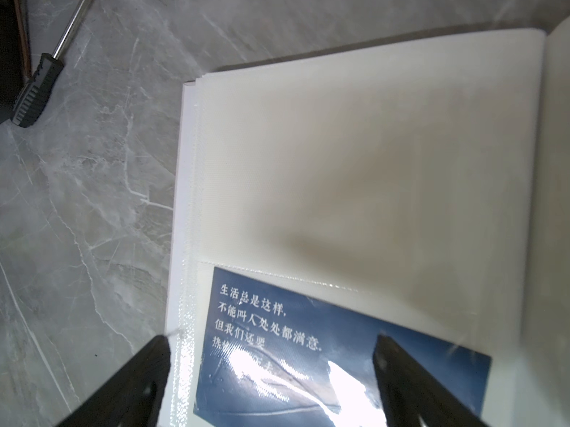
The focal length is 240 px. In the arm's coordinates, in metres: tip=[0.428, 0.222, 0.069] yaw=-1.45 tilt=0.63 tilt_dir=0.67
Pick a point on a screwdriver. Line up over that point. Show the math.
Screwdriver: pixel (31, 99)
Going straight down, the gripper lands at: (299, 313)
Error right in the image ≈ -0.260 m
Error up in the image ≈ 0.156 m
Image right, in the arm's axes = (cos(yaw), sin(yaw)) = (cos(-1.45), sin(-1.45)) = (0.121, -0.993)
Image up, in the arm's axes = (-sin(yaw), cos(yaw)) = (0.993, 0.121)
Move = error right · image right + error up · image up = -0.260 · (0.121, -0.993) + 0.156 · (0.993, 0.121) = (0.123, 0.277) m
Goal = tip + move = (0.428, 0.222) + (0.123, 0.277) = (0.551, 0.499) m
Length of the move = √(0.123² + 0.277²) = 0.303 m
Lined up before moving (within 0.02 m)? 0.303 ≥ 0.02, so no
